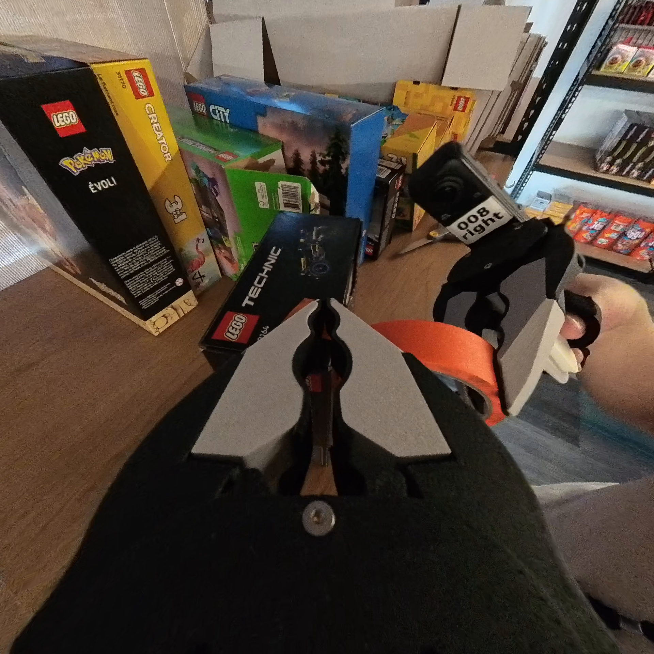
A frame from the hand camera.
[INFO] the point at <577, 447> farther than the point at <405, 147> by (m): 1.053
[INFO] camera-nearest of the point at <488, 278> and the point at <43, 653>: point at <43, 653>
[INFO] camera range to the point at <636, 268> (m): 2.254
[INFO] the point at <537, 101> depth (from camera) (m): 0.714
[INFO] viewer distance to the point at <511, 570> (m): 0.044
